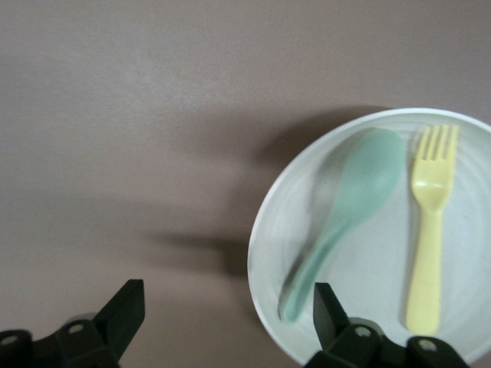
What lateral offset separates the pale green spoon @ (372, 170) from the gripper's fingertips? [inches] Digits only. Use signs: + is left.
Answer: -3.5
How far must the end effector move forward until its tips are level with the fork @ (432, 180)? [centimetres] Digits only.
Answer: 4.4
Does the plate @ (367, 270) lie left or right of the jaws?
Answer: right
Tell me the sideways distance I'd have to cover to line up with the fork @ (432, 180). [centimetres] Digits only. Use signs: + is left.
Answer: -13.6
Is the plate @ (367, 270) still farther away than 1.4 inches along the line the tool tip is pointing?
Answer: Yes
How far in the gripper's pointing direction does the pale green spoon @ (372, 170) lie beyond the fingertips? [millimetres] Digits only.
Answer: 30
